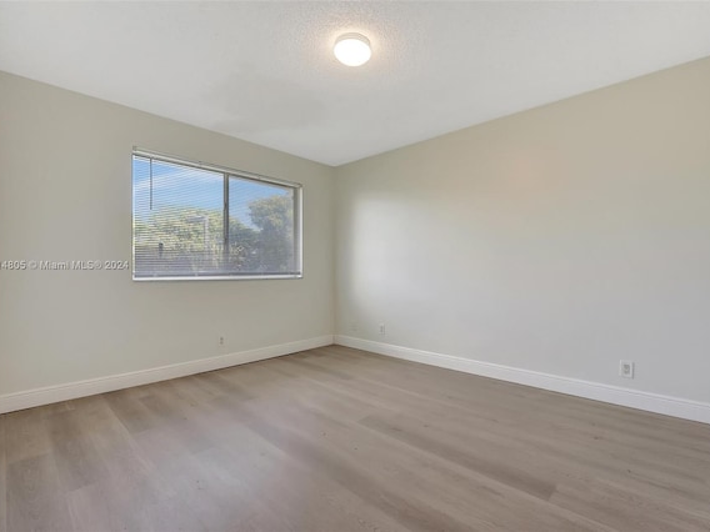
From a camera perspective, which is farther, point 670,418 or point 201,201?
point 201,201

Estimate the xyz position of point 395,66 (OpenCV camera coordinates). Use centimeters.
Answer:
(30, -145, 249)

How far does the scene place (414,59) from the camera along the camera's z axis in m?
2.40

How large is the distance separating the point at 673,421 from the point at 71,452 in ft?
12.8

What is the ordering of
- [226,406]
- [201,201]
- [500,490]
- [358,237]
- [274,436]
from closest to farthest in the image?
[500,490]
[274,436]
[226,406]
[201,201]
[358,237]

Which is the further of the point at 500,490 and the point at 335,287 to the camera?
the point at 335,287

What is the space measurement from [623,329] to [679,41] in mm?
2019

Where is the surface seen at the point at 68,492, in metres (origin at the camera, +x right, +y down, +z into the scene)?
(-1.39, 1.10, 1.73)

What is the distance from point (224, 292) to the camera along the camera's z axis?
3830mm

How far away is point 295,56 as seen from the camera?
2406 mm

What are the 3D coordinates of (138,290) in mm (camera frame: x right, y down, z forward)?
(-1984, 224, 3252)

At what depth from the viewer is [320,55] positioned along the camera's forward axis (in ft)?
7.84

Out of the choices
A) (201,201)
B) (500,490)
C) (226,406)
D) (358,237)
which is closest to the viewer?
(500,490)

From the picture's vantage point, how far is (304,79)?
8.84 ft

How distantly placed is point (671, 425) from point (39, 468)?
3.90m

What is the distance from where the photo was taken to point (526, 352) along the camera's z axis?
10.3ft

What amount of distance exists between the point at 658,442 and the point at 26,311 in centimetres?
449

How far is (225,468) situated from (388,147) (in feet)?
11.9

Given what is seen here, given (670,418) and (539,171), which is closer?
(670,418)

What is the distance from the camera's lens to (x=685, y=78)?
2390 millimetres

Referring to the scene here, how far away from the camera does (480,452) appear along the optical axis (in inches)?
79.0

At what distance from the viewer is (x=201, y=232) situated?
3.69m

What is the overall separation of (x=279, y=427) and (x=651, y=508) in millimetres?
2063
